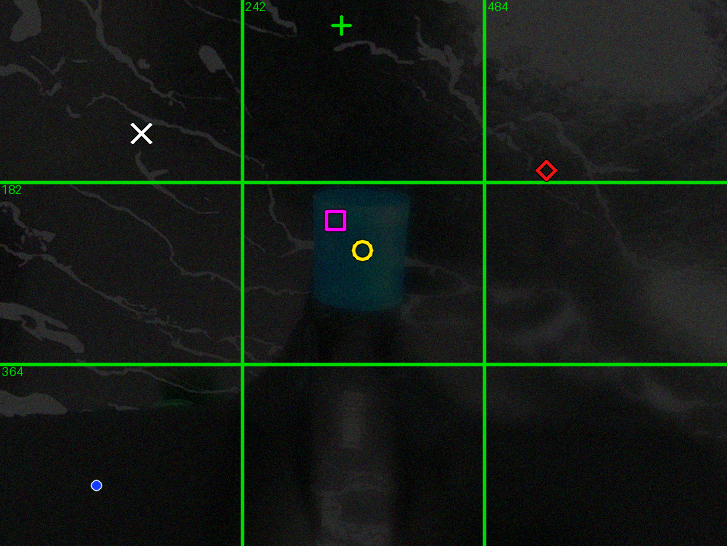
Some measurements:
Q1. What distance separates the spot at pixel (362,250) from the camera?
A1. 0.119 m

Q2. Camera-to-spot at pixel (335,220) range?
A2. 0.117 m

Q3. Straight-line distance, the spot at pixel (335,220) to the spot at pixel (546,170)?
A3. 0.059 m

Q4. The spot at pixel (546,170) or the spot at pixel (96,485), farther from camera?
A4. The spot at pixel (546,170)

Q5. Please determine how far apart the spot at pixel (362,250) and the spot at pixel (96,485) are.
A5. 0.093 m

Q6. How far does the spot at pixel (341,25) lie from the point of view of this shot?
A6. 0.107 m

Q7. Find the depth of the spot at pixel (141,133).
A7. 0.125 m

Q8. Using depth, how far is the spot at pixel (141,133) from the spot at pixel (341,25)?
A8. 0.064 m

